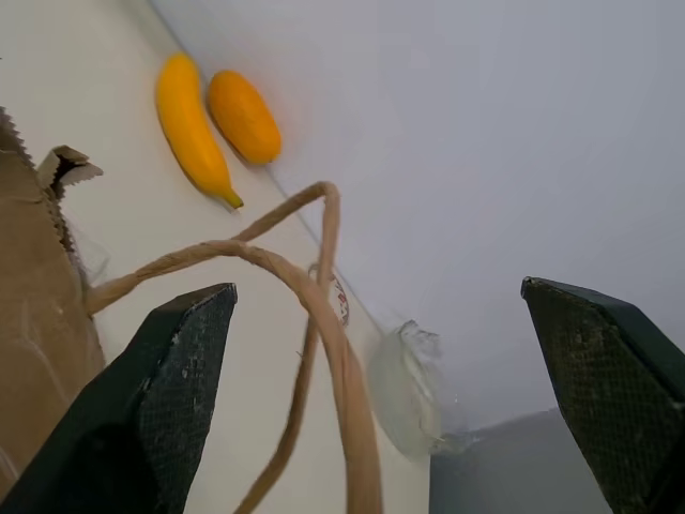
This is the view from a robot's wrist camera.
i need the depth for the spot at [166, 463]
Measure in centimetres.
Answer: Around 6.6 cm
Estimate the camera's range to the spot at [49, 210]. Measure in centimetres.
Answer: Around 12.7 cm
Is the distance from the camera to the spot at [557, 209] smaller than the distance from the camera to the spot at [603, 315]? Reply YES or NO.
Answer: NO
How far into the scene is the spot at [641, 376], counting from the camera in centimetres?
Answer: Around 6.3 cm
